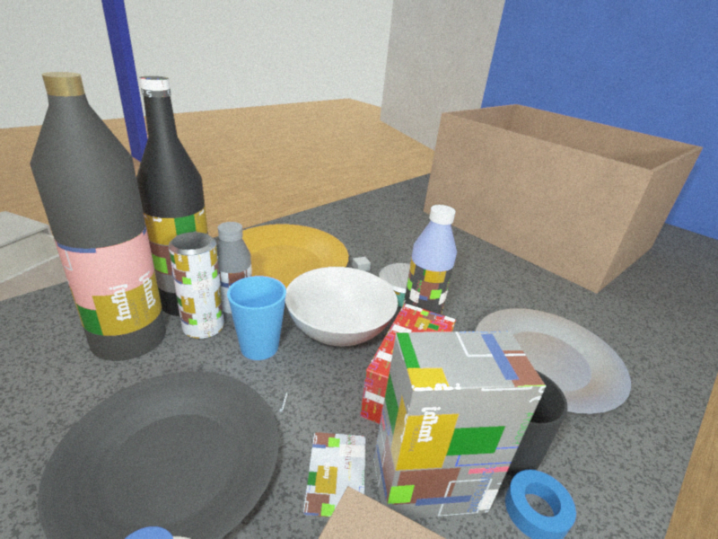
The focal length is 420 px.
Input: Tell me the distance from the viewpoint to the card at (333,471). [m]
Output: about 0.412 metres
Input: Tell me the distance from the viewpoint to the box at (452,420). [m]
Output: about 0.312 metres
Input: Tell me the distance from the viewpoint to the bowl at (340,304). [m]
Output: about 0.631 metres
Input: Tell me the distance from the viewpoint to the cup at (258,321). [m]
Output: about 0.488 metres
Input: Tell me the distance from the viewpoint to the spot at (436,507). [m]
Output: about 0.375 metres
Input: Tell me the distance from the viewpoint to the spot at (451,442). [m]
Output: about 0.326 metres
